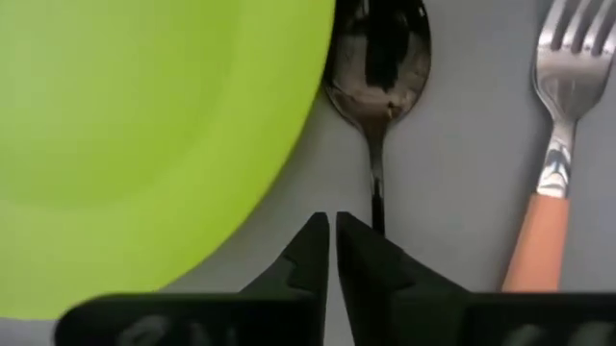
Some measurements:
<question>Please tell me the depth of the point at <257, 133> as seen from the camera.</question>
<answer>around 11 centimeters</answer>
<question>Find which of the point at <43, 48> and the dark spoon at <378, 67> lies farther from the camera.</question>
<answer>the point at <43, 48></answer>
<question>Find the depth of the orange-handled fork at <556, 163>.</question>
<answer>around 11 centimeters</answer>
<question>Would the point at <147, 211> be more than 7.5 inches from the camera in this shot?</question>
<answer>no</answer>
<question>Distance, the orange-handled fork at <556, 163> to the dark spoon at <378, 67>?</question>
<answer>around 7 centimeters</answer>
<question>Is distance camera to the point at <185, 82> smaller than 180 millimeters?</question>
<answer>yes</answer>
